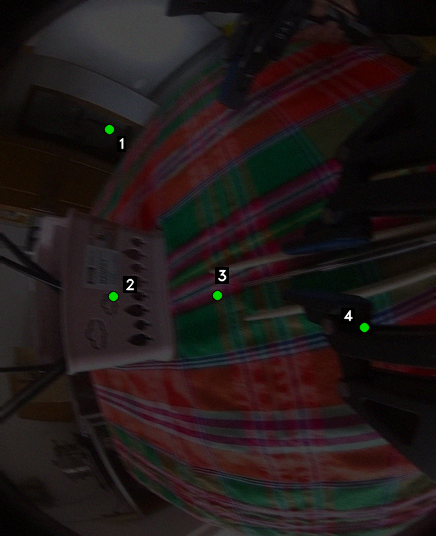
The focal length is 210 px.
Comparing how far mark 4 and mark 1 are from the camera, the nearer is mark 4.
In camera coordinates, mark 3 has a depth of 16.6 cm.
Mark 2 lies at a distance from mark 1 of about 414.1 cm.
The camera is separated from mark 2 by 16.0 cm.
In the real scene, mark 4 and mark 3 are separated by 12.0 cm, point to point.
